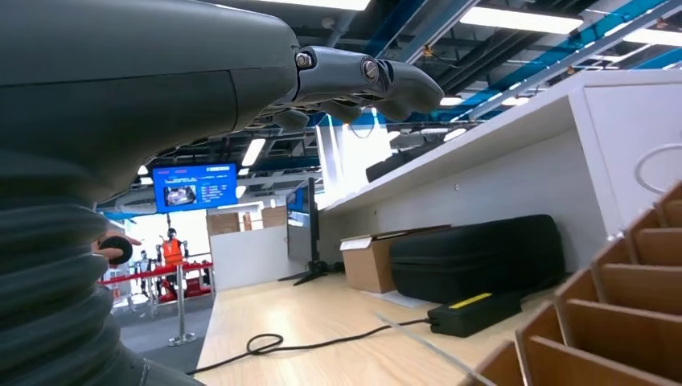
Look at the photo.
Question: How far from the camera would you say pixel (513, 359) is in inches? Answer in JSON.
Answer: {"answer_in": 5.6}

